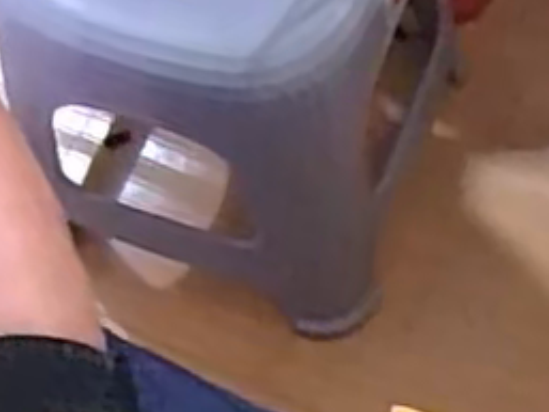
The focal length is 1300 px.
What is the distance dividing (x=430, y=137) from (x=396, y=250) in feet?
0.355

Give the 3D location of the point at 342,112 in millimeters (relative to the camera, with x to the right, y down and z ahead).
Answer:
(45, -62, 848)

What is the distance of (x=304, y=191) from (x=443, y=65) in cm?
32.8

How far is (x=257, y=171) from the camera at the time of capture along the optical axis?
2.966ft

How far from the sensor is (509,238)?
1086 millimetres

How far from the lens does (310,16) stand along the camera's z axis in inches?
32.48

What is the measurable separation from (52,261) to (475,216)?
0.810 meters

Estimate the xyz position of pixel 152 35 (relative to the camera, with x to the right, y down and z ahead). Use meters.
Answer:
(-0.080, -0.112, 0.849)

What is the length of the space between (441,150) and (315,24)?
0.334 m

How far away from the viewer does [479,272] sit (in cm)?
108.7

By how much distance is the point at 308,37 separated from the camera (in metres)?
0.815

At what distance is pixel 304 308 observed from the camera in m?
1.027

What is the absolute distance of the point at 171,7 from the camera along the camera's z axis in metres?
0.854

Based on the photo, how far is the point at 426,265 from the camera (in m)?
1.099

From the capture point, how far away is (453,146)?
1.125m

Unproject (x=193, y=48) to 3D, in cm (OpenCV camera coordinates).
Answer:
(-5.3, -10.3, 84.2)
